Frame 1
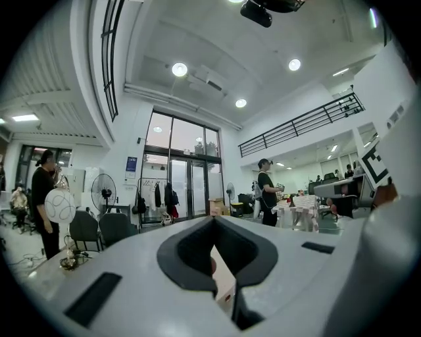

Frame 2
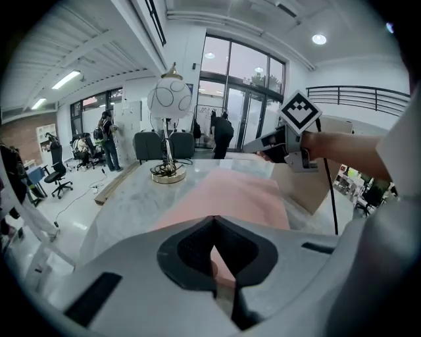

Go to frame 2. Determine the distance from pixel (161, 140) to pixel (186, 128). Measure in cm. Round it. approx. 188 centimetres
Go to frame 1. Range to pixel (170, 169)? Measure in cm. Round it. approx. 354 centimetres
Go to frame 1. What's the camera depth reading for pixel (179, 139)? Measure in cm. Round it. approx. 406 centimetres
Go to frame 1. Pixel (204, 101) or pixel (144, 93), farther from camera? pixel (204, 101)
